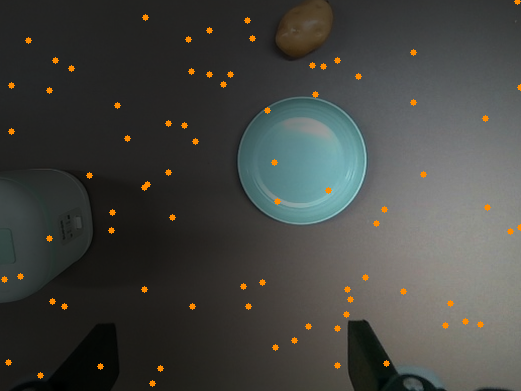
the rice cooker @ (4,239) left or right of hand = Left.
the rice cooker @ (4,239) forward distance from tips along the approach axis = 310 mm.
